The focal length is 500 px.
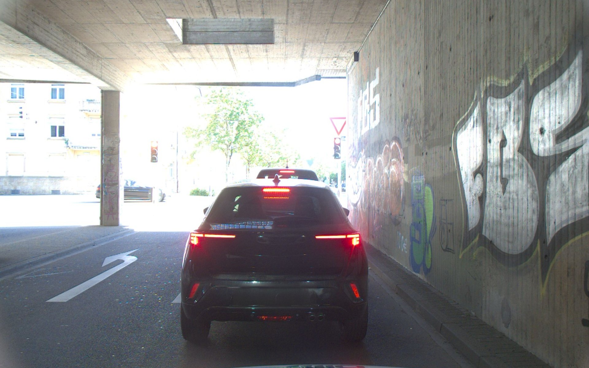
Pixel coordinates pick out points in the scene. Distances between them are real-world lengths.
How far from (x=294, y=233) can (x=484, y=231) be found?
2.33 metres

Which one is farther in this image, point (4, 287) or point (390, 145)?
point (390, 145)

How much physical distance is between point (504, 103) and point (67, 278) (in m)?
6.60

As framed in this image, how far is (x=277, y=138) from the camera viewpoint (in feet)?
256

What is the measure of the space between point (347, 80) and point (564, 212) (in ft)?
41.2

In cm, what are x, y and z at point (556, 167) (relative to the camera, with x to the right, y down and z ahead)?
(208, -10, 399)

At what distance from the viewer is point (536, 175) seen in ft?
14.2

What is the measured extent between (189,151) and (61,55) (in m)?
53.4

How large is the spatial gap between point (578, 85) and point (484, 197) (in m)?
1.89

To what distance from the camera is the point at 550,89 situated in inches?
160

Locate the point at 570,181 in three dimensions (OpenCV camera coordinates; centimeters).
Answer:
(209, 0, 381)

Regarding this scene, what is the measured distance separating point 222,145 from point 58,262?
2161 inches

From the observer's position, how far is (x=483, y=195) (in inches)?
215

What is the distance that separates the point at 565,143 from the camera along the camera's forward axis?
385 cm

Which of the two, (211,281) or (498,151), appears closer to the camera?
(211,281)

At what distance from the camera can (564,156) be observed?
153 inches

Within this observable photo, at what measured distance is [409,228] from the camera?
8390mm

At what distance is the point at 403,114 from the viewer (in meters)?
8.82

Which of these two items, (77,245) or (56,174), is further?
(56,174)

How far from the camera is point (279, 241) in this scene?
4249 millimetres

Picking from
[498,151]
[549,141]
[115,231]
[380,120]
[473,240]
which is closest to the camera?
[549,141]

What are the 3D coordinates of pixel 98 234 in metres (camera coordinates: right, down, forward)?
(-5.26, 1.34, 12.99)

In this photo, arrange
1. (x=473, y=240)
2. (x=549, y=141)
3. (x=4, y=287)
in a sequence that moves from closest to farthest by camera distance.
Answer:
(x=549, y=141) < (x=473, y=240) < (x=4, y=287)
